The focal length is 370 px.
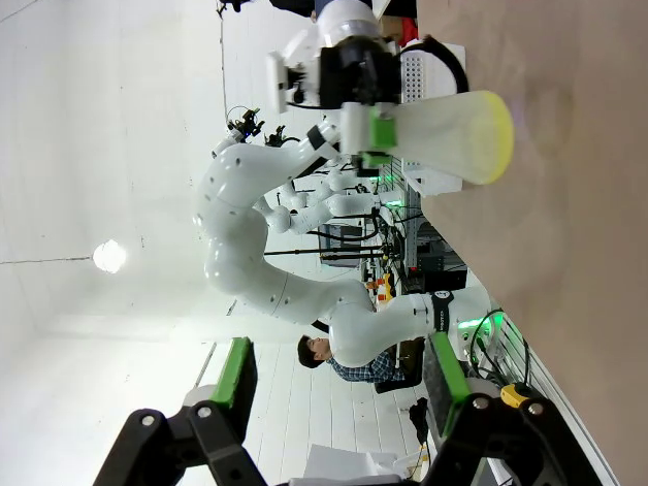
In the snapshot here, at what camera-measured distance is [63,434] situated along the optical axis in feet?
7.670

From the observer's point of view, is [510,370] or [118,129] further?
[118,129]

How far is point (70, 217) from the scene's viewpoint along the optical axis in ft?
14.461

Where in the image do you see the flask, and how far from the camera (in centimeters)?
[447,134], 36.7 centimeters

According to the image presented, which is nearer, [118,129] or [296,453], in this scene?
[296,453]

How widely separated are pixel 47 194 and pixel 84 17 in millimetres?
2489

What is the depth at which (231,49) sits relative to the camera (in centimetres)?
405.9

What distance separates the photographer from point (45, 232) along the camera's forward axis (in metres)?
3.984

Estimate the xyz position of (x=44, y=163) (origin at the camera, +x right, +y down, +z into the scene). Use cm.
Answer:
(-366.5, -105.3, 383.6)

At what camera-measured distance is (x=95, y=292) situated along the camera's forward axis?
4.747 meters

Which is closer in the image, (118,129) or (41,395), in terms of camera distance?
(41,395)

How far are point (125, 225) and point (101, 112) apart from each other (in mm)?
1619

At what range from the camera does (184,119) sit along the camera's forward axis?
14.219 feet

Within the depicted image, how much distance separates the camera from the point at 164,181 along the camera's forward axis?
4605 millimetres

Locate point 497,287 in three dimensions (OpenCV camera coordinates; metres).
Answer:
(0.263, 0.067, 0.520)

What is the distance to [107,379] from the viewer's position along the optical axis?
314.7 centimetres

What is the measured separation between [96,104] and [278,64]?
16.662 ft

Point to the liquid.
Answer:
(497, 140)

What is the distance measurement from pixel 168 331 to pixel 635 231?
14.685 ft
